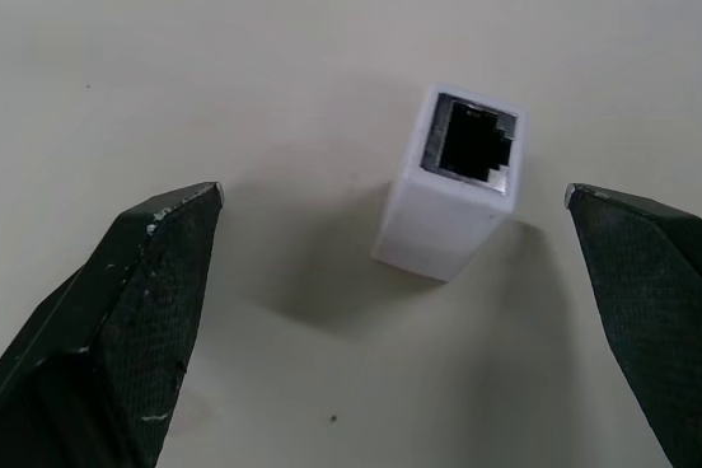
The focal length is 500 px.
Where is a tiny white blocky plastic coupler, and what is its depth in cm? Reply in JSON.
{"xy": [455, 182], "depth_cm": 8.2}
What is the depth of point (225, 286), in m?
0.095
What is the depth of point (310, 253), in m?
0.102
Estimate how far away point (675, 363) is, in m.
0.068
